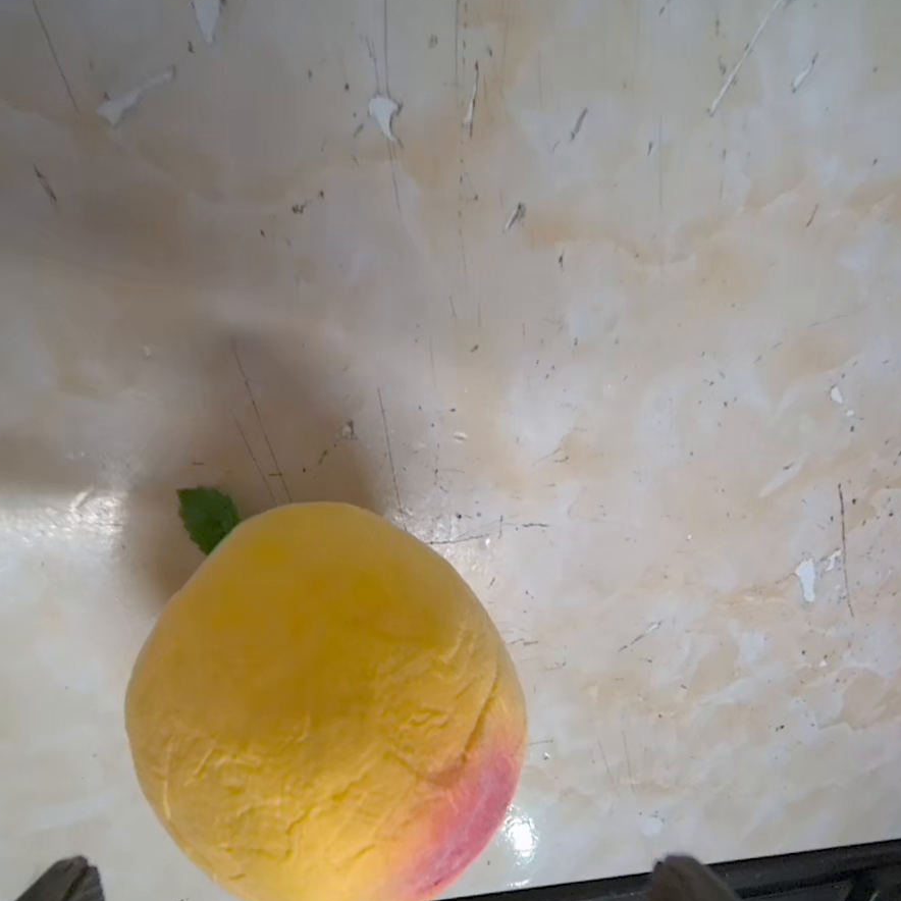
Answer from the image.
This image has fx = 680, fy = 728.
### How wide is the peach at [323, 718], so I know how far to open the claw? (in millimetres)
About 69 mm.

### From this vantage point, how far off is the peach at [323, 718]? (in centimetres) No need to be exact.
About 11 cm.

